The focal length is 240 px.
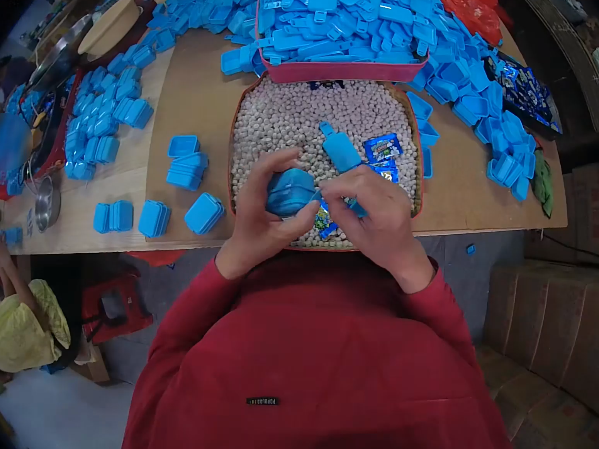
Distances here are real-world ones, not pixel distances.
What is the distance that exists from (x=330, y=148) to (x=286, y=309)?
22.7 centimetres

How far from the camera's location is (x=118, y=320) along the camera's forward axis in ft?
4.169

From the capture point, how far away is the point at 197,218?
0.342 meters

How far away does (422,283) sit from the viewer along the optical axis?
23.9 centimetres

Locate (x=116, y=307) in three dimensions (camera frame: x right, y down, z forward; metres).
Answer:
(-1.337, 0.572, 1.267)

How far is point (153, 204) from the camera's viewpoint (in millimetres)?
349

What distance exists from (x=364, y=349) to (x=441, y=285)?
0.144 metres

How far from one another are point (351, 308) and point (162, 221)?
0.330 metres

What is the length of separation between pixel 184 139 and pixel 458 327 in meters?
0.535

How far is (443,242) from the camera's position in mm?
1095

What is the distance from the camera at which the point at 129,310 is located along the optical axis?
1199 mm

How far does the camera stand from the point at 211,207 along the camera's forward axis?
0.338 metres

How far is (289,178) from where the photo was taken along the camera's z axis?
24.1 centimetres

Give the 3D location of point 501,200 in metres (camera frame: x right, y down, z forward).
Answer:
(0.423, -0.057, 0.364)

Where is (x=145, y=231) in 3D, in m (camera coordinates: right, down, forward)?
(-0.264, 0.009, 0.345)

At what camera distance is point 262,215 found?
232mm
